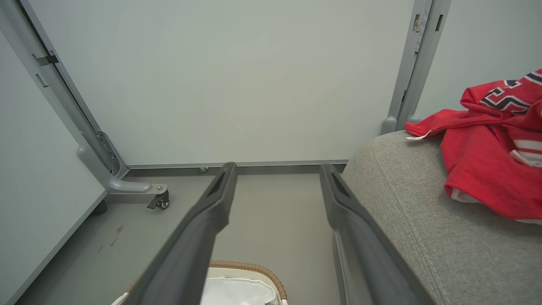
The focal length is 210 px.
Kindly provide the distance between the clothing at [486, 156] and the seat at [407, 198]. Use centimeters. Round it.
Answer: ~9 centimetres.
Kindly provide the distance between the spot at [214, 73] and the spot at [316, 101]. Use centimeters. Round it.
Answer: ~30 centimetres.
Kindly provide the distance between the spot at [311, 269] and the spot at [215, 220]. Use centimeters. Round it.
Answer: ~51 centimetres.
